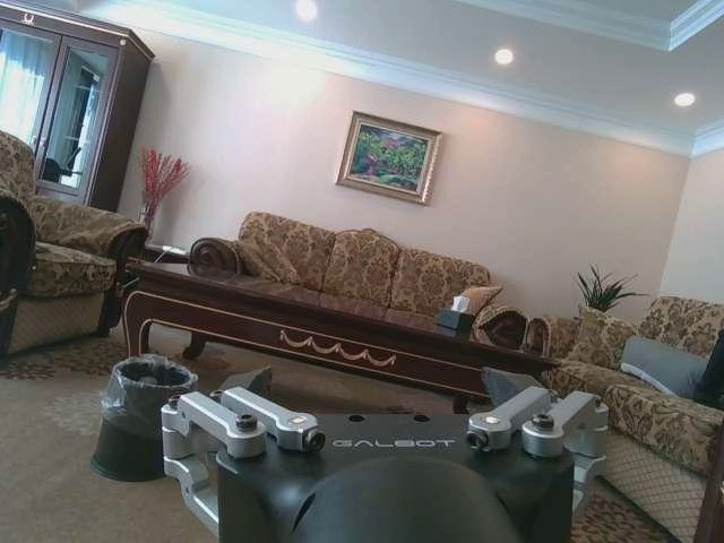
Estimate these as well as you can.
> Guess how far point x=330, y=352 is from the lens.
Around 67.7 in.
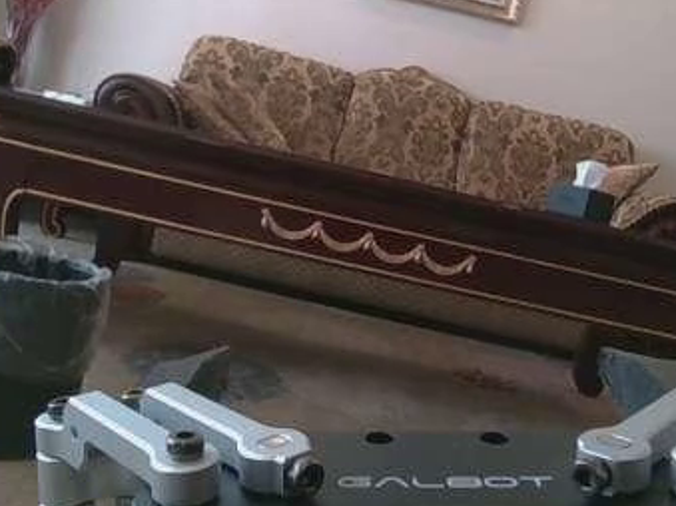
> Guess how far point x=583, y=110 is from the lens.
Around 144.9 in.
